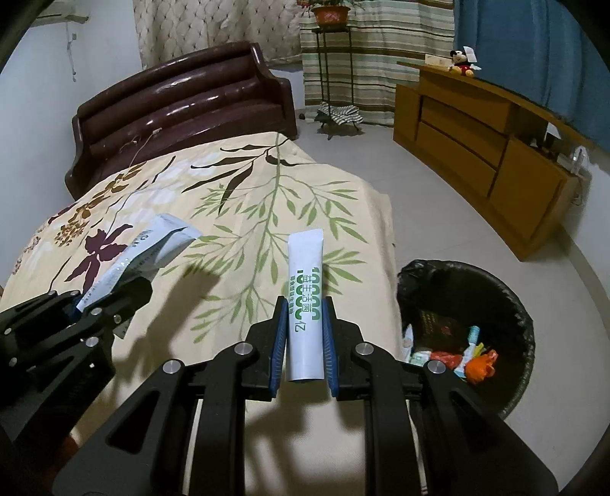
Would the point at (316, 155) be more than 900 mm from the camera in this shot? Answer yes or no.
yes
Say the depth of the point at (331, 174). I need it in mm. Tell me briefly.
The distance from the camera to the point at (331, 174) is 261 mm.
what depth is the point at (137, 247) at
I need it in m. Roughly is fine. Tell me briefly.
From where the picture was taken, the point at (137, 247) is about 0.12 m away.
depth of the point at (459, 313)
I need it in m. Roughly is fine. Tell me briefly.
The camera sees the point at (459, 313) at a depth of 0.30 m.
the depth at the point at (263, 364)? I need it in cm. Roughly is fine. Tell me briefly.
The range from the camera to the point at (263, 364) is 7 cm.
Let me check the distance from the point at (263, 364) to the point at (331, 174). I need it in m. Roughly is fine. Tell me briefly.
Between the point at (263, 364) and the point at (331, 174), the distance is 0.23 m.
